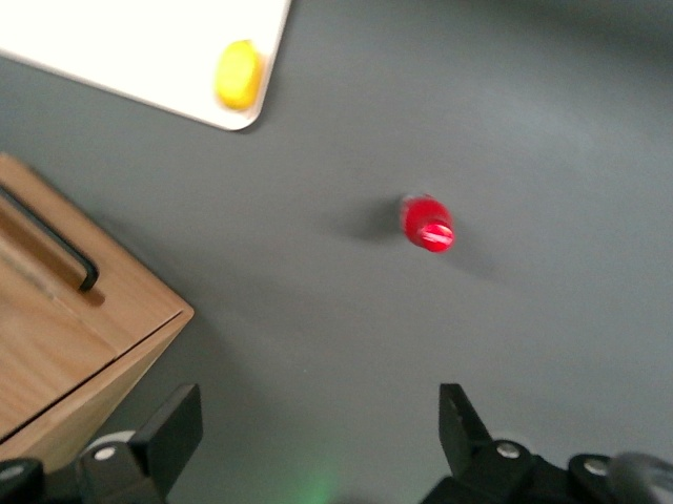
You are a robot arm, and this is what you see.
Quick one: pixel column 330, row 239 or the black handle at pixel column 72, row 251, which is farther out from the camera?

Pixel column 330, row 239 is more distant.

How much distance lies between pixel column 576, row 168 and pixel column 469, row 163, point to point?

It comes to 5.4 inches.

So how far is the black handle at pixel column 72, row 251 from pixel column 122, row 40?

Roughly 11.1 inches.

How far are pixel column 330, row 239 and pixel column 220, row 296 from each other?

About 7.2 inches, straight-line.

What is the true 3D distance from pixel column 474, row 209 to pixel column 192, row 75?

approx 16.0 inches

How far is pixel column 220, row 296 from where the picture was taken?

23.2 inches, roughly.

